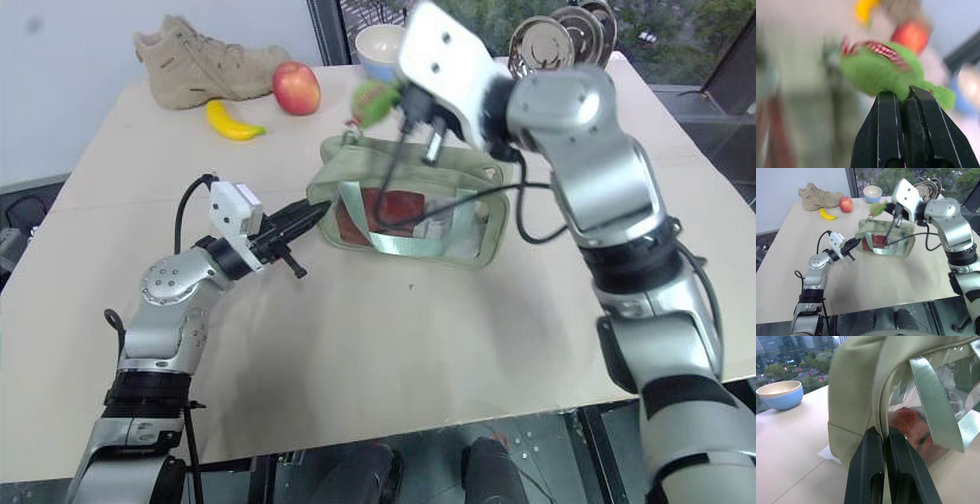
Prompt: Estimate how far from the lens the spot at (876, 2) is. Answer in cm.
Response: about 51.2 cm

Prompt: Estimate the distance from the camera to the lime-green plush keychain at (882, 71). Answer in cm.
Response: about 9.7 cm

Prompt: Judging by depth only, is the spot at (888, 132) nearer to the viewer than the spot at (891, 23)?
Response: yes

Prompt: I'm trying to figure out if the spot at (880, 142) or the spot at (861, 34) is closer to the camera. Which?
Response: the spot at (880, 142)

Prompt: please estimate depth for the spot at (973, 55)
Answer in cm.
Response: about 65.2 cm

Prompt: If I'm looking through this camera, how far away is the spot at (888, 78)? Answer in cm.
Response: about 9.2 cm

